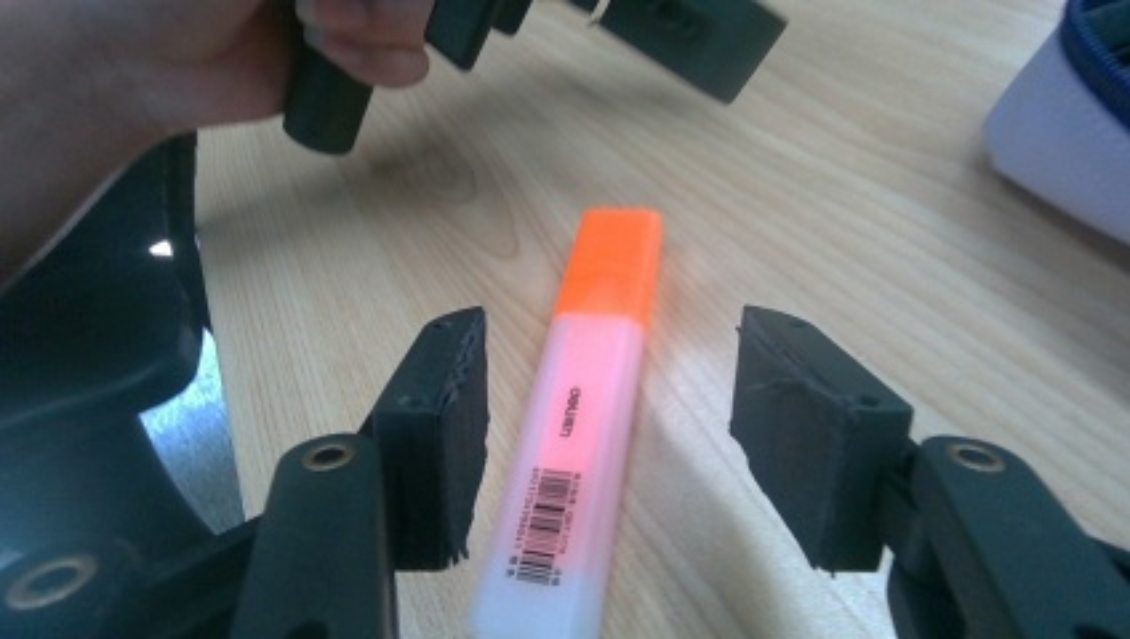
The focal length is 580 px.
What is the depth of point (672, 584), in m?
0.119
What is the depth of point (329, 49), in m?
0.169
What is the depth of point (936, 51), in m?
0.212
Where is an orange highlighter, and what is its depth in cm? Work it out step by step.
Pixel: (587, 400)
Edges: (527, 418), (629, 435)
Size in the image = √((629 - 527)² + (435 - 418)²) = 103 px
Physical size ≈ 2.3 cm
Distance from the camera = focal length · physical size / size in the image = 580 · 2.3 / 103 = 13.0 cm
